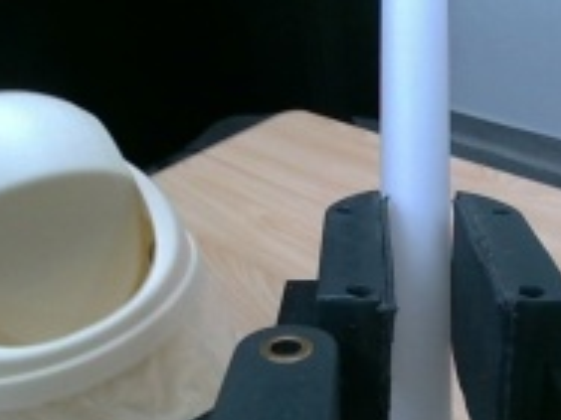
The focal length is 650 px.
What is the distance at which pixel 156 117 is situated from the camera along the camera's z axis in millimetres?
1787

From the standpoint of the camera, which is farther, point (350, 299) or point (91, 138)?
point (91, 138)

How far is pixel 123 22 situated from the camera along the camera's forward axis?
1635 millimetres

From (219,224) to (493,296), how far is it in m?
0.532

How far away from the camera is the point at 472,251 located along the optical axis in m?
0.079

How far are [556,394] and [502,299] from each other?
12 millimetres

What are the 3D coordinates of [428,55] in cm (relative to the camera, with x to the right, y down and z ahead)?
(2.1, -2.2, 8.9)

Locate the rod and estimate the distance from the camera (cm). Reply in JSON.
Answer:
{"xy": [416, 28], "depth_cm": 9.0}

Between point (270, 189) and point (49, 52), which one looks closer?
point (270, 189)

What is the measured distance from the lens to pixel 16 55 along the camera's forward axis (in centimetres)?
150.7

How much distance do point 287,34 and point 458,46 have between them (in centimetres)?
47.6

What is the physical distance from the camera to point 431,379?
0.086m

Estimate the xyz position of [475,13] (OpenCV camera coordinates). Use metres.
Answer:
(0.524, -0.527, 1.677)

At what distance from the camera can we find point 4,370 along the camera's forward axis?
0.846 feet

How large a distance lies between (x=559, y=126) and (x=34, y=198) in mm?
1633

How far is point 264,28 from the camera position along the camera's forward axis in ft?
6.035

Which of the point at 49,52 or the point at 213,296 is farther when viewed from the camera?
the point at 49,52

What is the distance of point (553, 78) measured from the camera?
1.600 meters
